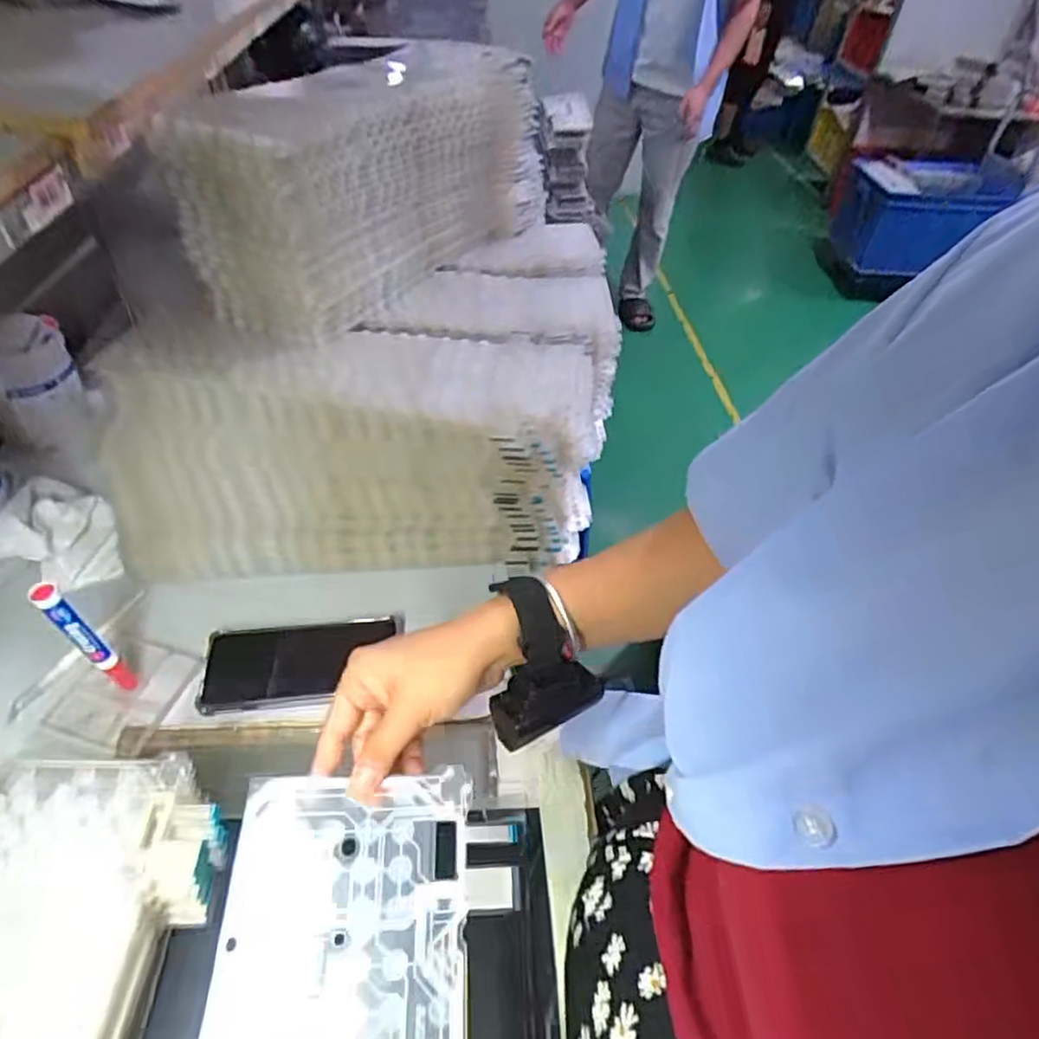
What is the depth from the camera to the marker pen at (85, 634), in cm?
48.8
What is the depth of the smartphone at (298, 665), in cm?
56.4
